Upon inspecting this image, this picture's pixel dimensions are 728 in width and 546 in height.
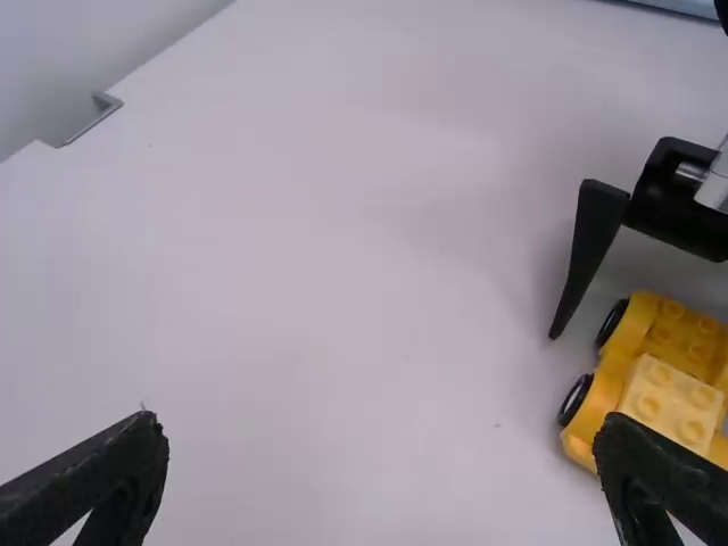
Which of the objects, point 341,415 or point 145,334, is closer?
point 341,415

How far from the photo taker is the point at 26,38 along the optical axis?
33.9 cm

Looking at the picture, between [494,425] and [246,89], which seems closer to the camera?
[494,425]

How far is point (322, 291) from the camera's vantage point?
256 millimetres

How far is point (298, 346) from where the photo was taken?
0.780ft

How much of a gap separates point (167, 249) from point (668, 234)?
0.277 m

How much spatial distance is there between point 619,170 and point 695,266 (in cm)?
8.1

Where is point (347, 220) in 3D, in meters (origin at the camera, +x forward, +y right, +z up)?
(0.284, -0.017, 0.036)

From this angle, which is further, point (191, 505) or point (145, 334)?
point (145, 334)

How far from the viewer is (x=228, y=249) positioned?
27.6 cm

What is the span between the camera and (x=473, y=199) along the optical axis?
0.287 meters

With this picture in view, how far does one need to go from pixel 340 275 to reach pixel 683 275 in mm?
195

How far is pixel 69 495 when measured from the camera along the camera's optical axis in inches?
2.65

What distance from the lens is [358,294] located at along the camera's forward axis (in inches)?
9.98

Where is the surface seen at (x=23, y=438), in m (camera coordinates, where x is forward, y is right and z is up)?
(0.220, -0.175, -0.080)

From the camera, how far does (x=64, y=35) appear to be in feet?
1.176

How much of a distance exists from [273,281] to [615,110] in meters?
0.277
